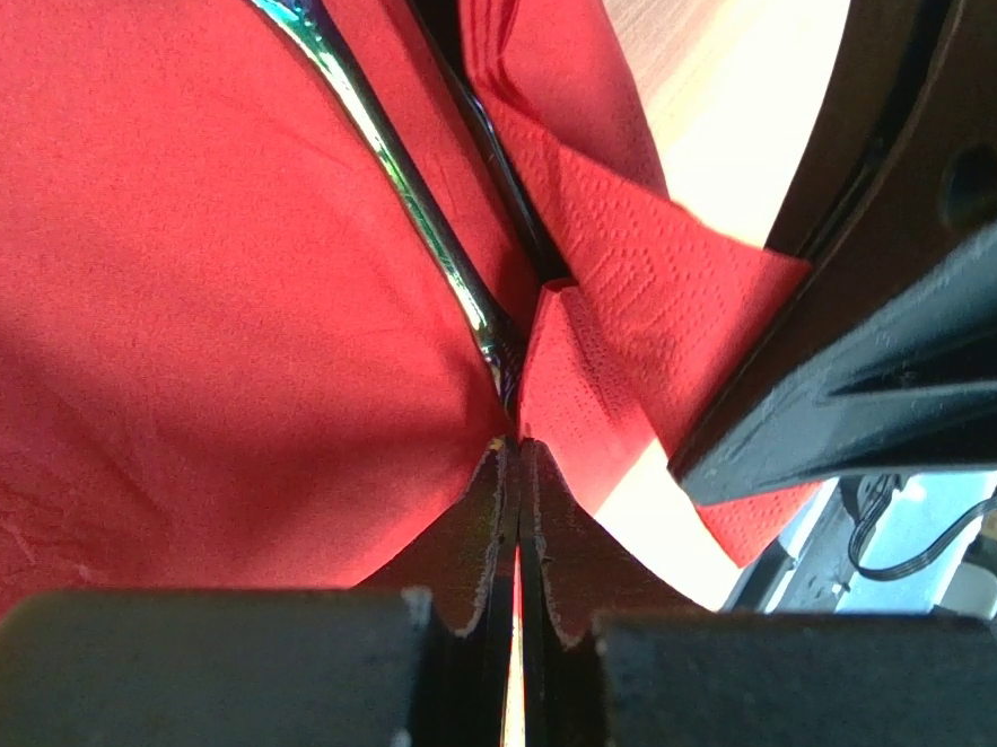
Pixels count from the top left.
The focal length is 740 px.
How far are the pincers' tips from the iridescent utensil handle at [386, 139]? About 6.8 cm straight-line.
Current distance from fingertips to the napkin at [180, 288]? Around 7.5 cm to the napkin at [180, 288].
